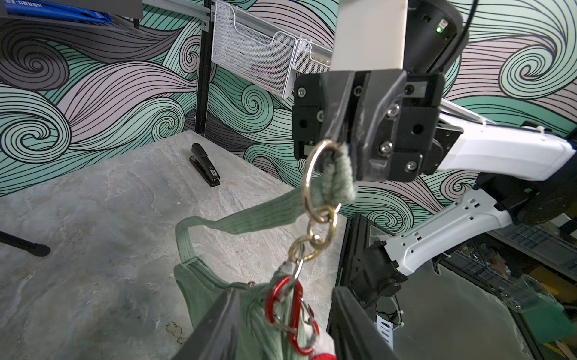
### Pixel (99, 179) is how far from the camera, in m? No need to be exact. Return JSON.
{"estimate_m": 0.51}

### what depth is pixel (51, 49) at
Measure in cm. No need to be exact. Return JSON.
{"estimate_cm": 41}

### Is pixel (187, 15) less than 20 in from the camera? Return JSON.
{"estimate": false}

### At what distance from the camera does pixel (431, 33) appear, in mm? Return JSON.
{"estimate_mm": 166}

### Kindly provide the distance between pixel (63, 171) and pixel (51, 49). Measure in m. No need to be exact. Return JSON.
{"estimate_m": 0.26}

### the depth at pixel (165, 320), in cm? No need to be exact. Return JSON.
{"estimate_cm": 35}

